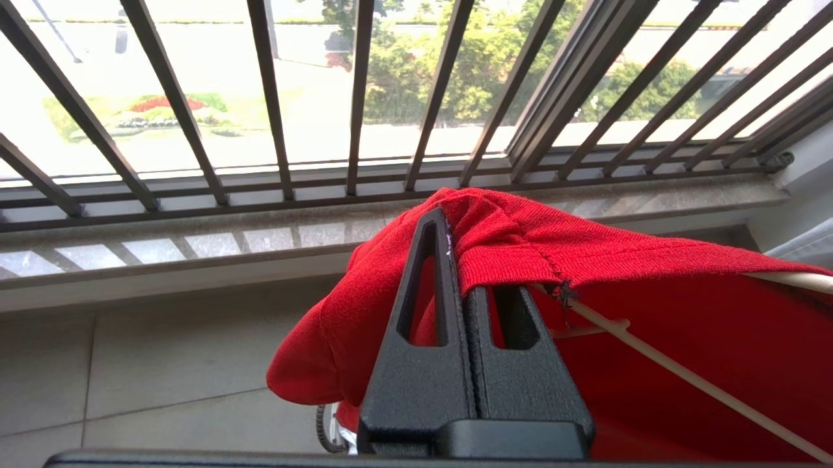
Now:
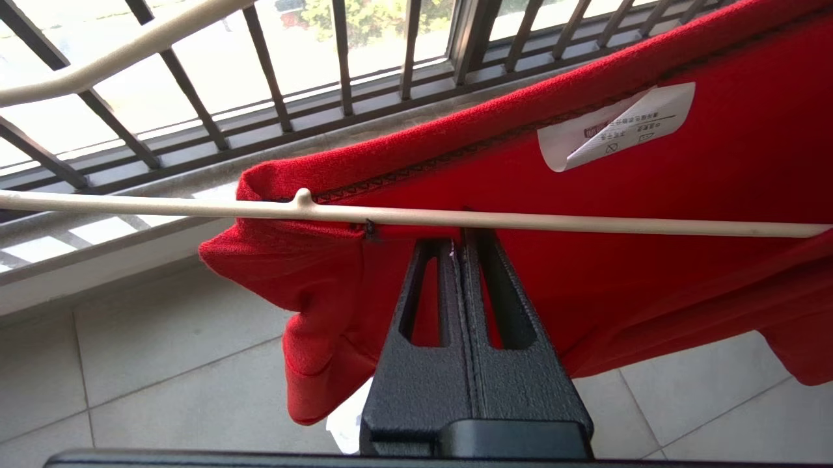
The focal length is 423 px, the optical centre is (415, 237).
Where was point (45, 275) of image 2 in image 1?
[88, 281]
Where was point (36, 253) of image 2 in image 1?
[89, 262]
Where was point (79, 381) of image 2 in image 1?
[83, 389]
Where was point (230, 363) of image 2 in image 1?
[236, 401]
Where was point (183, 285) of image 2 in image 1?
[208, 312]
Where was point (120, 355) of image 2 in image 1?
[129, 371]
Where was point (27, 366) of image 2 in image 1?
[37, 363]
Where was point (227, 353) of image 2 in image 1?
[235, 390]
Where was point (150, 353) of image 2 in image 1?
[159, 374]
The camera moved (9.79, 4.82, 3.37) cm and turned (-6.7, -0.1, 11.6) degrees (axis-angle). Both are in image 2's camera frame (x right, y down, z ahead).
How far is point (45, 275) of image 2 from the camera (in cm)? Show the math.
In image 1: (88, 281)
Lens distortion: small
Without the rotation = (88, 281) rotated by (6.7, 0.1, -11.6) degrees = (104, 295)
Shift in x = 104 - 45 = 59 px
Pixels from centre = 104 - 415 = -311 px
Depth = (focal length × move right - pixels from centre × move ahead) / shift = (423 × 9.79 - (-311) × 3.37) / 59 = (4141.17 - (-1048.07)) / 59 = 5189.24 / 59 = 88.0 cm
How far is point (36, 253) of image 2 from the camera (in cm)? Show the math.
In image 1: (89, 262)
Lens distortion: small
Without the rotation = (89, 262) rotated by (6.7, 0.1, -11.6) degrees = (100, 277)
Shift in x = 100 - 36 = 64 px
Pixels from centre = 100 - 415 = -315 px
Depth = (focal length × move right - pixels from centre × move ahead) / shift = (423 × 9.79 - (-315) × 3.37) / 64 = (4141.17 - (-1061.55)) / 64 = 5202.72 / 64 = 81.3 cm
